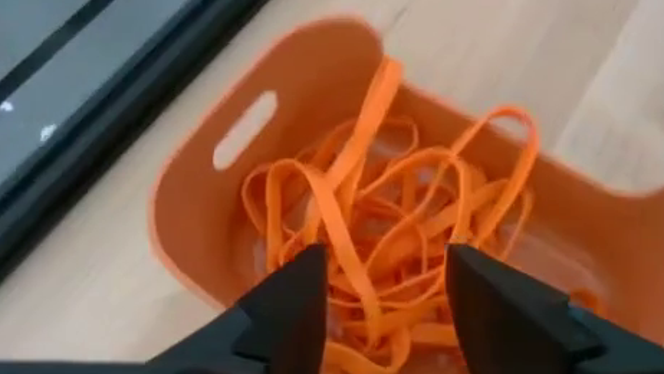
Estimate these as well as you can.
I want to know how far the point at <252, 174> is from the camera. [cm] Round it.
17 centimetres
how far the point at <443, 317> from the point at <298, 305>
[cm] Round it.
9 centimetres
What's the distance to the point at <237, 348> from the camera position (cm)? Round it.
6 centimetres
Looking at this photo, what's the depth of the point at <443, 317> (cm)? Round it.
15 centimetres
What is the depth value of the point at <360, 130> (cm)? Round it.
16 centimetres
